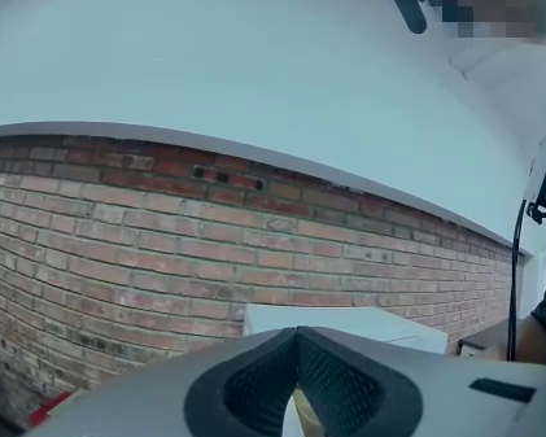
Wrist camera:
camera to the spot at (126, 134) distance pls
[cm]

about 50.3 centimeters

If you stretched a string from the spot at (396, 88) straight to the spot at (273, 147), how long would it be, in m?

about 0.713 meters

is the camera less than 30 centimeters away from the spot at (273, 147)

no

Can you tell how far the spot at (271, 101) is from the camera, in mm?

about 549 millimeters

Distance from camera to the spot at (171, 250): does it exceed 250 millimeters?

yes

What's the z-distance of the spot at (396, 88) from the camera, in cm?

about 71.7 centimeters

